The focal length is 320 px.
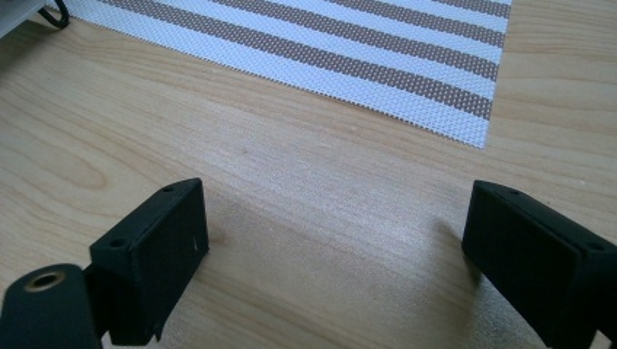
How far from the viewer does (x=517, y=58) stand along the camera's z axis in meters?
0.14

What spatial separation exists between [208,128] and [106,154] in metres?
0.04

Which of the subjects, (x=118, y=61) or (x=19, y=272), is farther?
(x=118, y=61)

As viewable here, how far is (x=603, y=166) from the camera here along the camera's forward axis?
116 millimetres

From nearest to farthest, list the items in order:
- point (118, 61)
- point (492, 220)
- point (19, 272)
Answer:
point (492, 220)
point (19, 272)
point (118, 61)

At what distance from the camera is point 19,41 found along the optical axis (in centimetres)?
14.7

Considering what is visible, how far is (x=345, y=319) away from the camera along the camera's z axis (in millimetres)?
91

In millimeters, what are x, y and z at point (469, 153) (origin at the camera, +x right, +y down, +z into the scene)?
(61, -8, 118)

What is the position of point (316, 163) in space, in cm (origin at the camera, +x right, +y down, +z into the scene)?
(0.3, -0.4, 11.6)

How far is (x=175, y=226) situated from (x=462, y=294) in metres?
0.08

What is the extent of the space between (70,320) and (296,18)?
14.9 cm

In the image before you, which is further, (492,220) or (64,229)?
(64,229)

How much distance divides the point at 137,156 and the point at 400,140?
0.326 ft

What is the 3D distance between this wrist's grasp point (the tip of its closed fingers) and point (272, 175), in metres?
0.02

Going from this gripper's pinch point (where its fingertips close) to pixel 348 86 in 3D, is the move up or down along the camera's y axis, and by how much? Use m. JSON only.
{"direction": "up", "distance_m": 0.044}

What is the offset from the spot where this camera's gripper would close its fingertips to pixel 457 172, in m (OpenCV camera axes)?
(0.045, -0.007, 0.002)

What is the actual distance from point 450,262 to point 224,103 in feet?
0.33

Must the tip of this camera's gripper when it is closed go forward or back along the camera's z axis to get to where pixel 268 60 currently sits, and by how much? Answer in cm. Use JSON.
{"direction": "forward", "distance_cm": 2.8}

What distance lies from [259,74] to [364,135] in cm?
5.3

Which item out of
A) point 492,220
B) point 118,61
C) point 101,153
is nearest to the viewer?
point 492,220

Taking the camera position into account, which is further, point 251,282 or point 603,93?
point 603,93

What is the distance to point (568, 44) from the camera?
0.483ft

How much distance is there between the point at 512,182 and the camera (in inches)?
4.43

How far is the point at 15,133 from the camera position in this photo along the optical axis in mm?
122

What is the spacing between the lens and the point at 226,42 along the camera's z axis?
146mm

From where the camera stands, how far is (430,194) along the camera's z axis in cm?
11.0

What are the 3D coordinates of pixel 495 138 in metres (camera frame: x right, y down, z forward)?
(0.072, -0.014, 0.122)
